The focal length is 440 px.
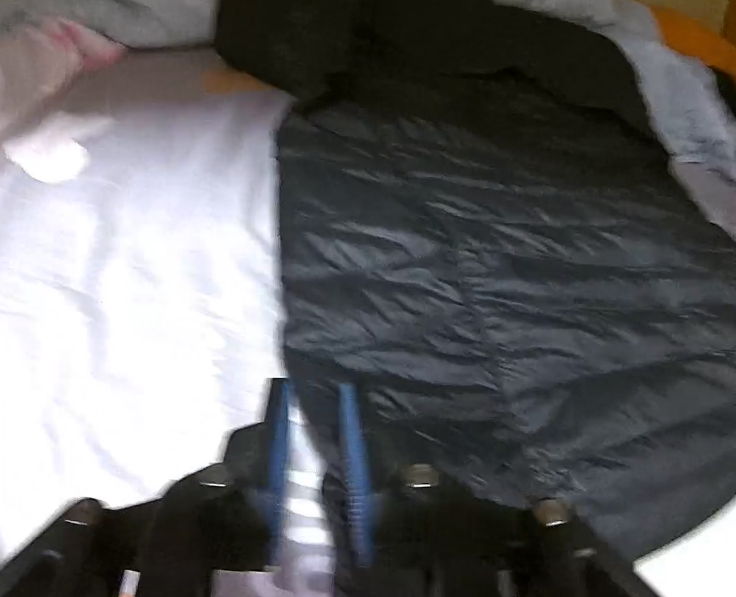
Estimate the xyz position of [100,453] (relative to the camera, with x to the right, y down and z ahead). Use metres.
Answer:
(-0.108, 0.067, 0.148)

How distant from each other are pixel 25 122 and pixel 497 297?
0.478 meters

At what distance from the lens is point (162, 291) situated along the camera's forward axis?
0.216 meters

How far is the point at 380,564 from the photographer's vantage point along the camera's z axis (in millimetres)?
75

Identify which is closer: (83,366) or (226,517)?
(226,517)

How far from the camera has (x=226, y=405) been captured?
7.09 inches

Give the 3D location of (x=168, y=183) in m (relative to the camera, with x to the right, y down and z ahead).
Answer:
(-0.144, -0.084, 0.285)

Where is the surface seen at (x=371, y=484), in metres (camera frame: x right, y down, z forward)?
(0.002, 0.041, 0.089)

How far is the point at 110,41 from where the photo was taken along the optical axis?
476mm

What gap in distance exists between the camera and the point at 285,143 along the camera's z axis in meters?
0.326

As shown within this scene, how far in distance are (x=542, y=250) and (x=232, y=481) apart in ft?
0.873

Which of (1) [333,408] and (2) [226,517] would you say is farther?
(1) [333,408]

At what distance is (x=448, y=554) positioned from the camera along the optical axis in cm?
6.5

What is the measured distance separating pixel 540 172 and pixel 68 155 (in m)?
0.422

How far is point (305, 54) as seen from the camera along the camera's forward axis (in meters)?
0.440

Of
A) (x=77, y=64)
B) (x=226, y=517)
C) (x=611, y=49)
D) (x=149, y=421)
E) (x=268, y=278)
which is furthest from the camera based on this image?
(x=611, y=49)

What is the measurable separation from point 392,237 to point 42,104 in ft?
1.442

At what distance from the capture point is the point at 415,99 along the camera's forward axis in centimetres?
43.2

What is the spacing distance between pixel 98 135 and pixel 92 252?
0.177 m

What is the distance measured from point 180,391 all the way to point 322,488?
0.076 m

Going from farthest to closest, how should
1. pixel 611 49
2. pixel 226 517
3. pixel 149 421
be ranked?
pixel 611 49 → pixel 149 421 → pixel 226 517

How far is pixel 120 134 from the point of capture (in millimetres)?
331

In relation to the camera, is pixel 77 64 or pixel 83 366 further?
pixel 77 64
